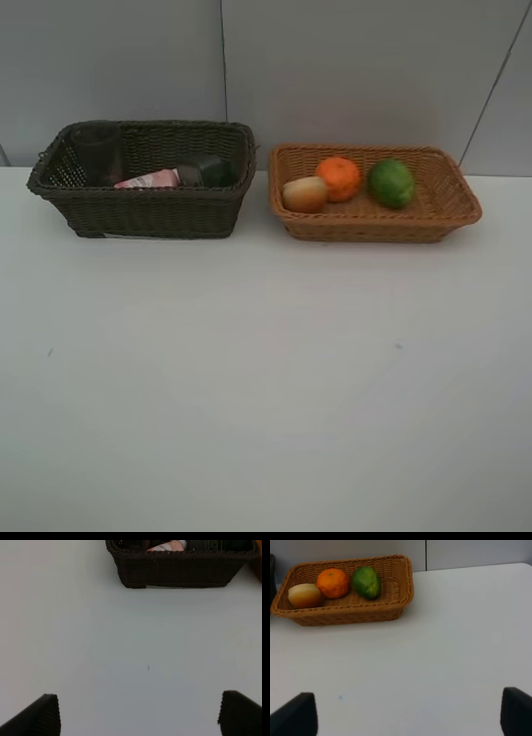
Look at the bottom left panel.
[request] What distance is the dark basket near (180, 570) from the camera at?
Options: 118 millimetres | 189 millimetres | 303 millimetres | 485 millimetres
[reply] 485 millimetres
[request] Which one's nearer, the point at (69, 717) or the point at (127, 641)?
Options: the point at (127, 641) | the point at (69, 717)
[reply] the point at (69, 717)
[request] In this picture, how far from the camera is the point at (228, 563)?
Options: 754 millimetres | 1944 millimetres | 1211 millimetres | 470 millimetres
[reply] 470 millimetres
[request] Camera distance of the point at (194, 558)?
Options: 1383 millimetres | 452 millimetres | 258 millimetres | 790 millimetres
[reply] 452 millimetres
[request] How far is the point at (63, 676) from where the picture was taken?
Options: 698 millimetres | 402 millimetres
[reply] 402 millimetres
